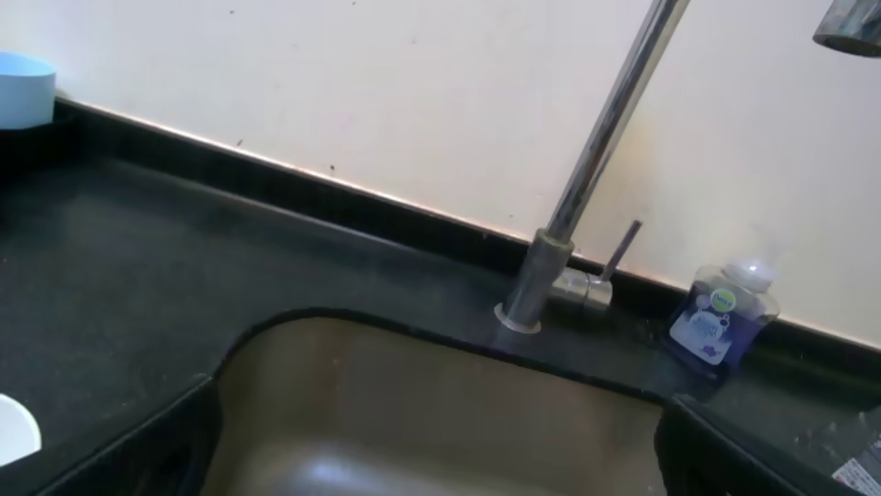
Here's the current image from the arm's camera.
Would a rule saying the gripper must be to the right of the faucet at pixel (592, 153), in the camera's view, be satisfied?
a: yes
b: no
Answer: b
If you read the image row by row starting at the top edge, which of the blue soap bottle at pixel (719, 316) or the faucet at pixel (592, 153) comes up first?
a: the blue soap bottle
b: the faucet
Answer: b
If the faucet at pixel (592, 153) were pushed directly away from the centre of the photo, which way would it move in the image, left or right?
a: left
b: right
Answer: b
